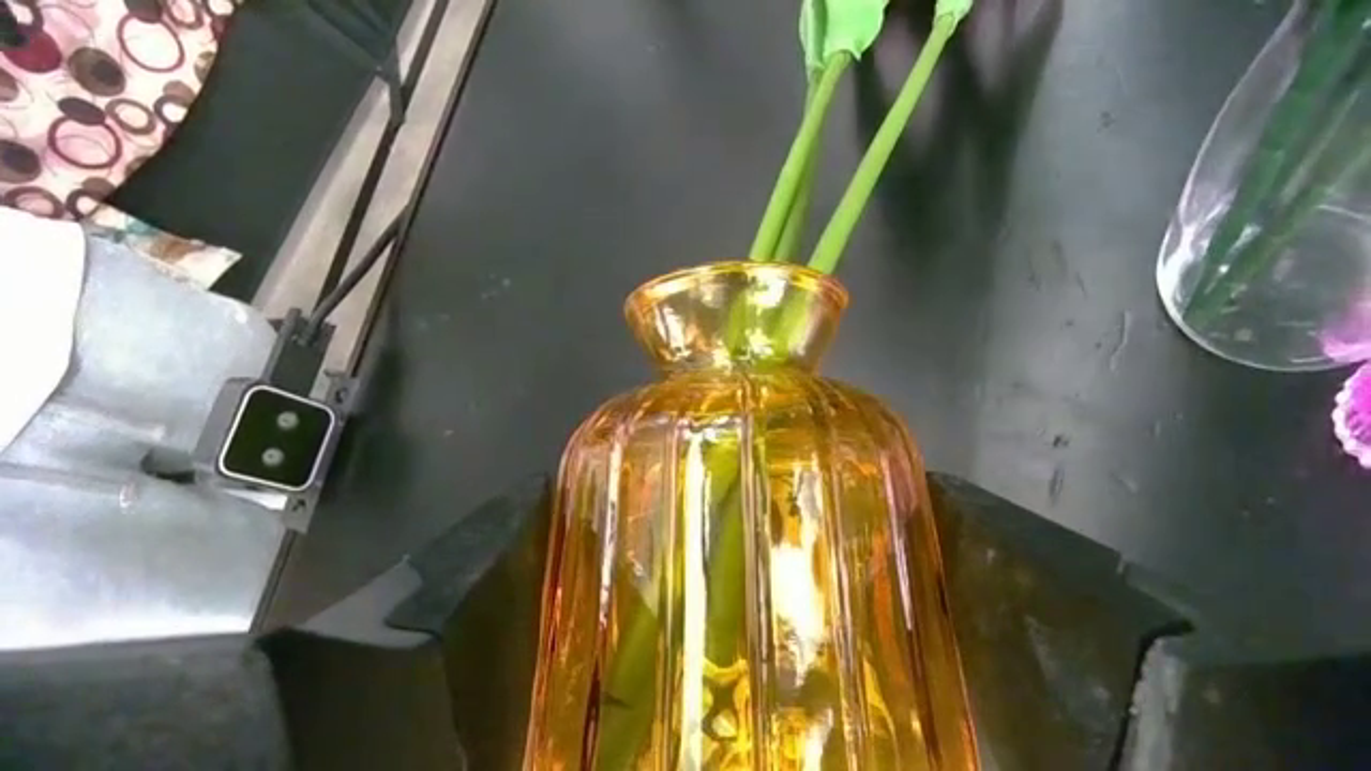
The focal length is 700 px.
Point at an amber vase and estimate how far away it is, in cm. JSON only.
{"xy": [750, 645], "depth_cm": 7.5}
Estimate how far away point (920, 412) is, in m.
0.219
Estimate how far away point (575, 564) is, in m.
0.084
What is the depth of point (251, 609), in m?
0.347
